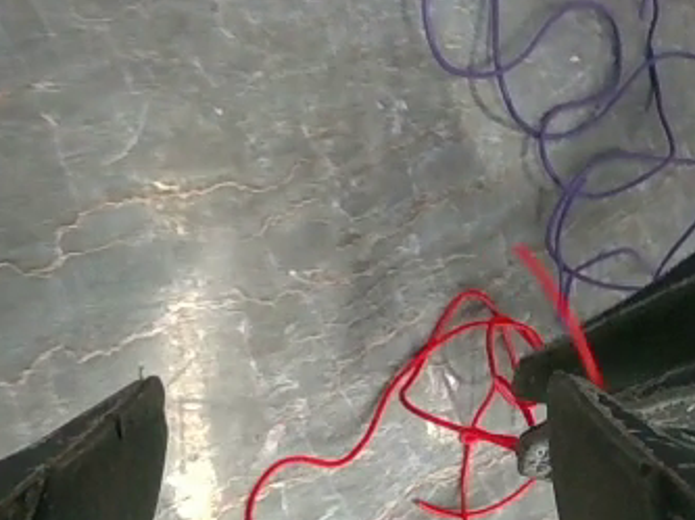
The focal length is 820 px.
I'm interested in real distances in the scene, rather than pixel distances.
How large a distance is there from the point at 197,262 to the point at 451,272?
0.085 metres

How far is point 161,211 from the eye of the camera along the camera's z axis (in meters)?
0.216

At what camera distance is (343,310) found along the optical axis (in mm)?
246

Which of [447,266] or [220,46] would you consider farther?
[447,266]

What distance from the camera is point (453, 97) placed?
0.836ft

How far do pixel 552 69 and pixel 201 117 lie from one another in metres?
0.122

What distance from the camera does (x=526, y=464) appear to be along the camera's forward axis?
205mm

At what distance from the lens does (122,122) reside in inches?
8.20

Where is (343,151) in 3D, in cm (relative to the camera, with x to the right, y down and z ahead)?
(-0.1, -3.1, 23.9)

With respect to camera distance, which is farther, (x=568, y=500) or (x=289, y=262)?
(x=289, y=262)

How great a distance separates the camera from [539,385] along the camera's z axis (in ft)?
0.723

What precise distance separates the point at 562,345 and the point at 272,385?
0.083 m

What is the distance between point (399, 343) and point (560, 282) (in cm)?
6.8

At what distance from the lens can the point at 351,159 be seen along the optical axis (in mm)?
241

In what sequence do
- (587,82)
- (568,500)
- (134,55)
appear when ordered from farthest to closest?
(587,82), (134,55), (568,500)

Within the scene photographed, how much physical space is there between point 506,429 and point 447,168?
0.312 ft

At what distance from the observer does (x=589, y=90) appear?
28.1 cm

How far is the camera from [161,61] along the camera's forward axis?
0.211 m

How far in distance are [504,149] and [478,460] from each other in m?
0.106

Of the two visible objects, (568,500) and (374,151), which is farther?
(374,151)

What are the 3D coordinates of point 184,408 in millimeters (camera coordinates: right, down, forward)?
(-45, 41, 226)

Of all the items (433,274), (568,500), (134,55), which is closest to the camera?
(568,500)

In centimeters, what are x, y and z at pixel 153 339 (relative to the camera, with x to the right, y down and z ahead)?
(-5.2, 2.1, 21.9)
